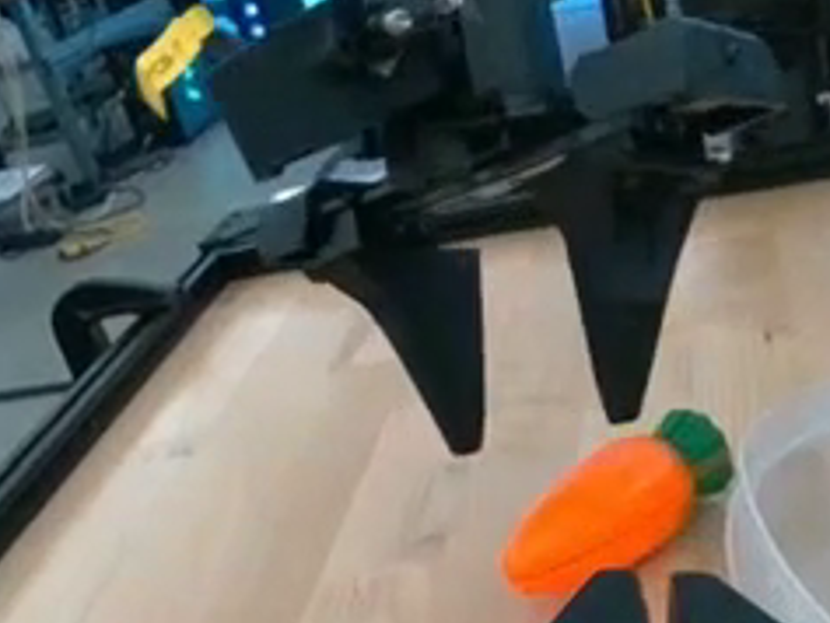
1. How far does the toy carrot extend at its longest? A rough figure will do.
About 92 mm.
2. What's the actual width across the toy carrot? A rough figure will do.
About 39 mm.
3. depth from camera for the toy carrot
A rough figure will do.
About 379 mm.
